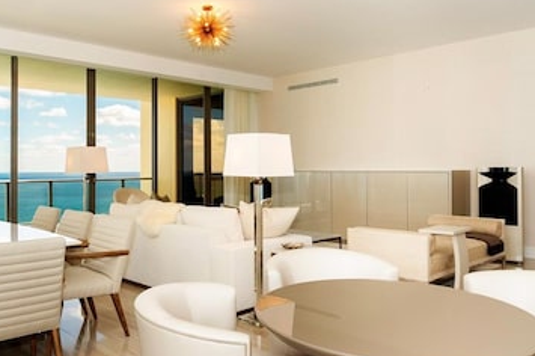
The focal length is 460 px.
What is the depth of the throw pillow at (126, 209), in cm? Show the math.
Edges: (109, 209), (140, 211)
True span ≈ 30.2 cm
Span in the image = √((140 − 109)² + (211 − 209)²) = 31 px
Depth = focal length × true span ÷ span in the image = 460 × 30.2 ÷ 31 = 448.1 cm
